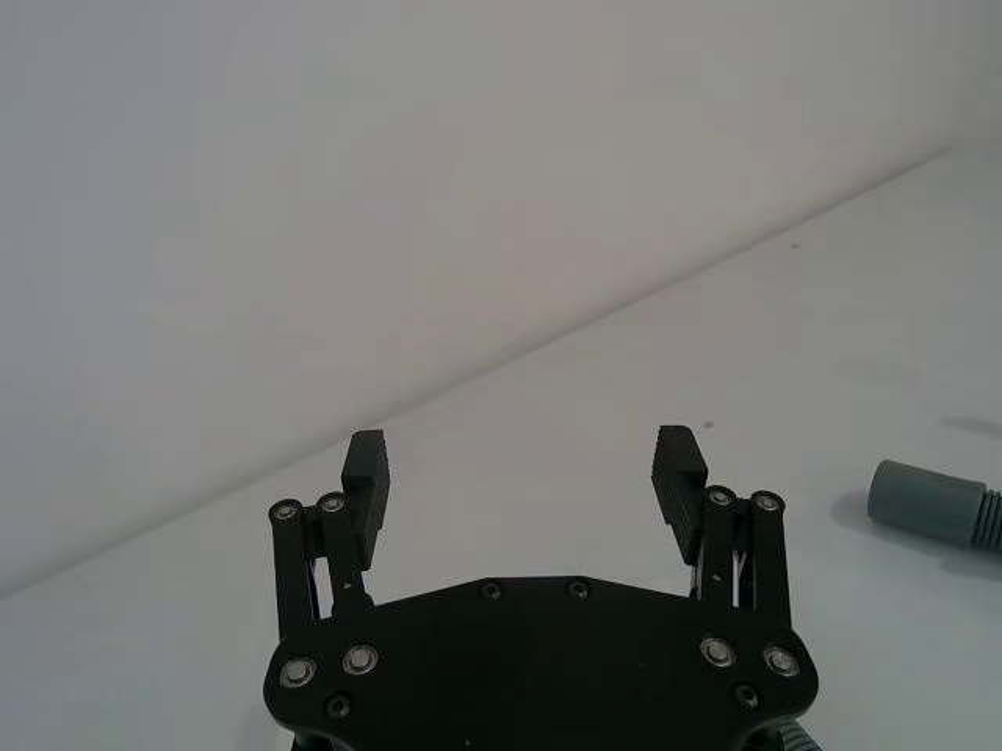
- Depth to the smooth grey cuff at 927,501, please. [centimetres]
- roughly 24.3 cm
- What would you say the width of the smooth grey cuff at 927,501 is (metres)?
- roughly 0.025 m
